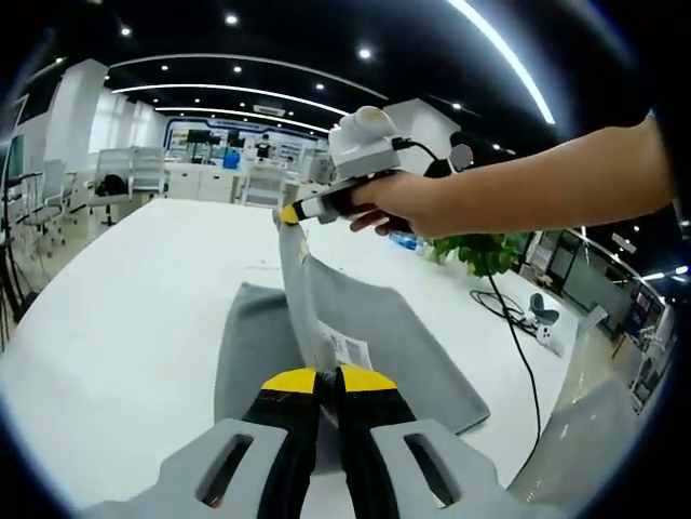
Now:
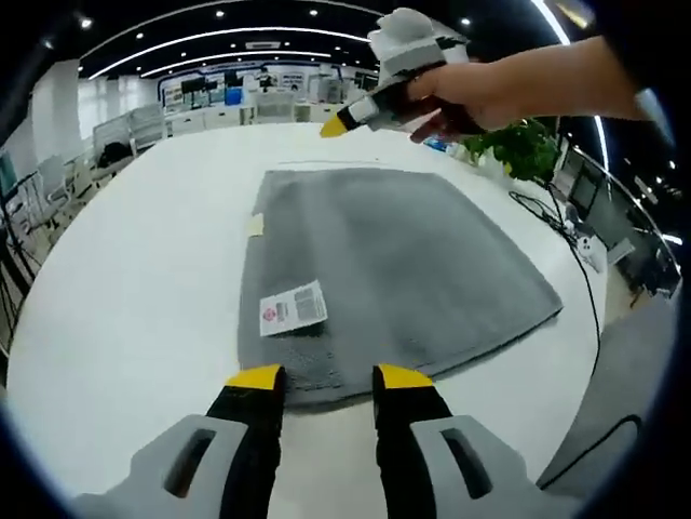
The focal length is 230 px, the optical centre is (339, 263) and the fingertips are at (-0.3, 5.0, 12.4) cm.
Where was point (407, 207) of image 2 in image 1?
[358, 326]
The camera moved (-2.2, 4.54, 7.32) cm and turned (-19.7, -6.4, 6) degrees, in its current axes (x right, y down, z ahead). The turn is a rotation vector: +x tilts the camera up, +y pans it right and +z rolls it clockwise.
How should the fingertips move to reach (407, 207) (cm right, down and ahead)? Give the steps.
Same point in image 1: (358, 326)
Lens distortion: too large to triangulate
Depth ≈ 32.8 cm
Right of the camera ≈ 10.2 cm
Down from the camera ≈ -8.4 cm
Offset = (right, down, depth) − fingertips = (10.2, -8.4, 32.8) − (-0.3, 5.0, 12.4) = (10.5, -13.4, 20.4) cm
If I closed now, would that point be between the fingertips? no
